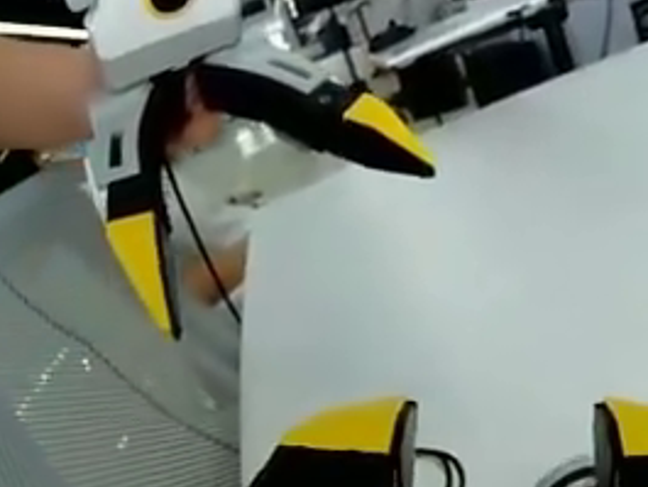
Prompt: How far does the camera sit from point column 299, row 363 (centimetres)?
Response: 32.1 centimeters

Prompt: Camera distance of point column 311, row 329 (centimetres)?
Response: 35.1 centimeters

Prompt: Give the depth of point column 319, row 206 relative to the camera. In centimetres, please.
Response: 56.8 centimeters

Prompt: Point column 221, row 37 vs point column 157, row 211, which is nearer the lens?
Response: point column 157, row 211

